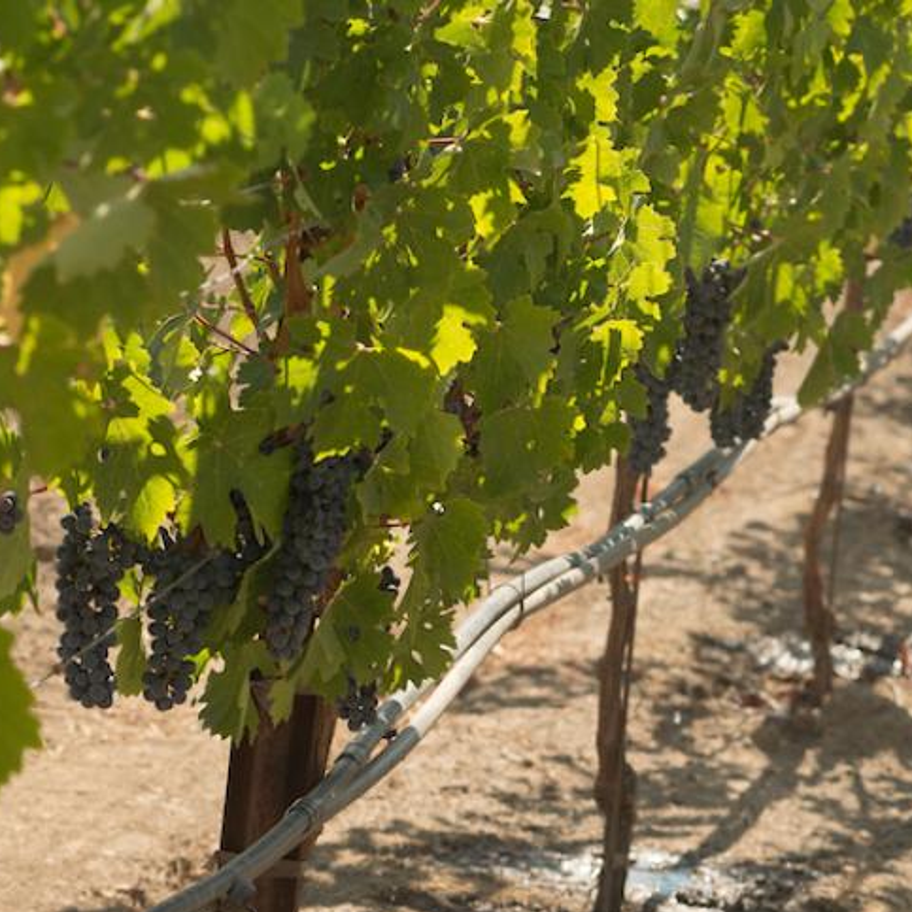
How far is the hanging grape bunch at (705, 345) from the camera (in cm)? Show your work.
Endpoints: (720, 260), (691, 408)
Physical size ≈ 35.2 cm
Size in pixels = √((720 - 691)² + (408 - 260)²) = 151 px
Focal length ≈ 2640 px
Depth = focal length · physical size / size in pixels = 2640 · 35.2 / 151 = 615.4 cm
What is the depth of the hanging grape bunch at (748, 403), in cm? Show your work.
Endpoints: (777, 346), (721, 447)
Physical size ≈ 29.6 cm
Size in pixels = √((777 - 721)² + (447 - 346)²) = 115 px
Depth = focal length · physical size / size in pixels = 2640 · 29.6 / 115 = 679.5 cm
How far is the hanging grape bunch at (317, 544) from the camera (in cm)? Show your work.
Endpoints: (338, 453), (279, 662)
Physical size ≈ 34.1 cm
Size in pixels = √((338 - 279)² + (662 - 453)²) = 217 px
Depth = focal length · physical size / size in pixels = 2640 · 34.1 / 217 = 414.9 cm
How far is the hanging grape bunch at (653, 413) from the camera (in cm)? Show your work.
Endpoints: (656, 370), (644, 474)
Physical size ≈ 24.8 cm
Size in pixels = √((656 - 644)² + (474 - 370)²) = 105 px
Depth = focal length · physical size / size in pixels = 2640 · 24.8 / 105 = 623.5 cm
